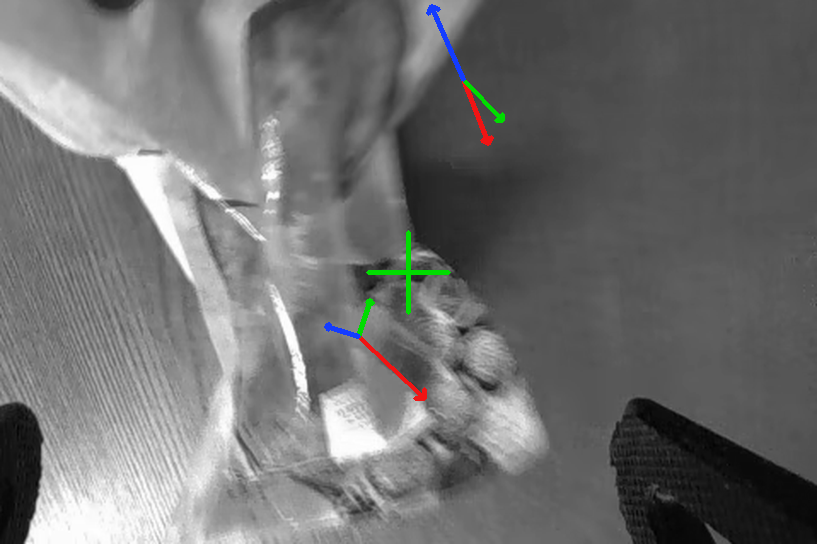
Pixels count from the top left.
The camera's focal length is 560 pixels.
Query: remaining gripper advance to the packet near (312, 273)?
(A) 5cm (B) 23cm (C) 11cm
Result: A
